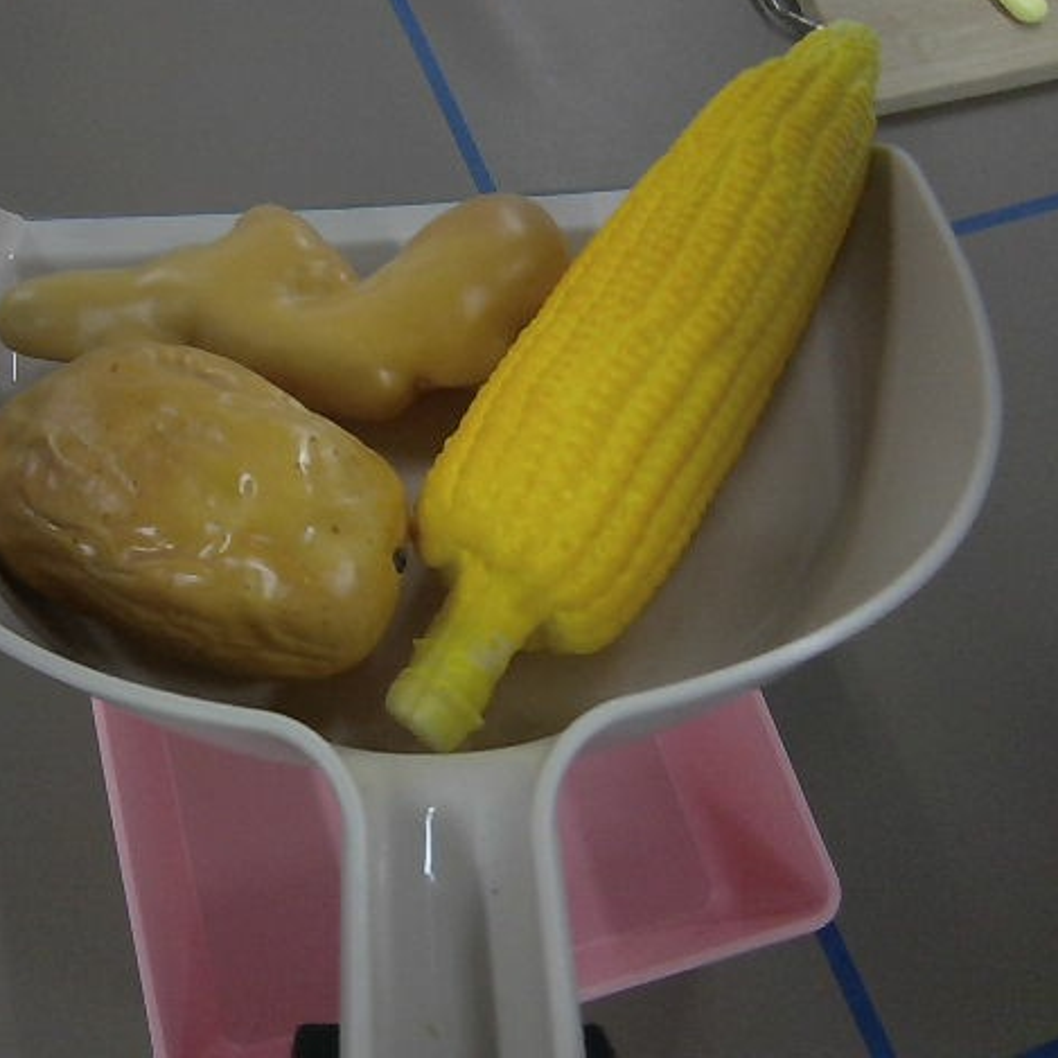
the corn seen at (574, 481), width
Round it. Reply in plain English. roughly 5 centimetres
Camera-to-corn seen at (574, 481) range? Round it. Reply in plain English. That's 18 centimetres.
